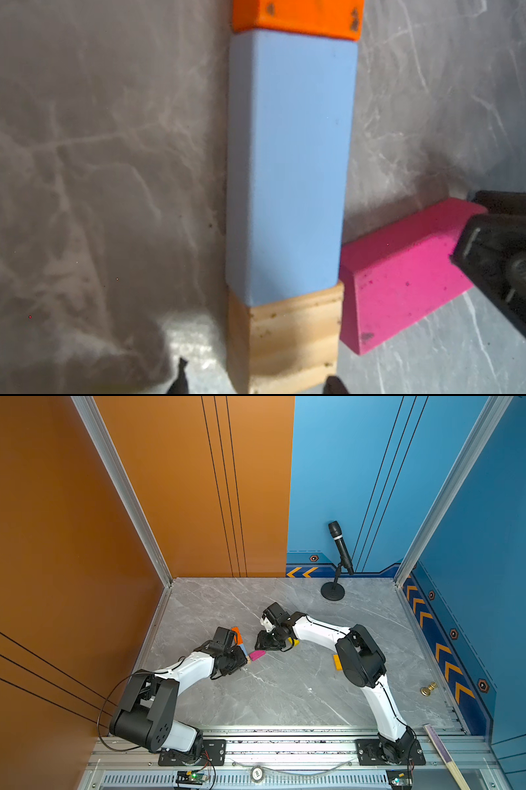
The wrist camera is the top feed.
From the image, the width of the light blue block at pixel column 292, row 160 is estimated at 3.0 centimetres.
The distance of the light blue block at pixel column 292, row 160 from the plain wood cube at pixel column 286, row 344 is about 4.7 centimetres.
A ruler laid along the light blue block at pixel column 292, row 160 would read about 5.9 centimetres.
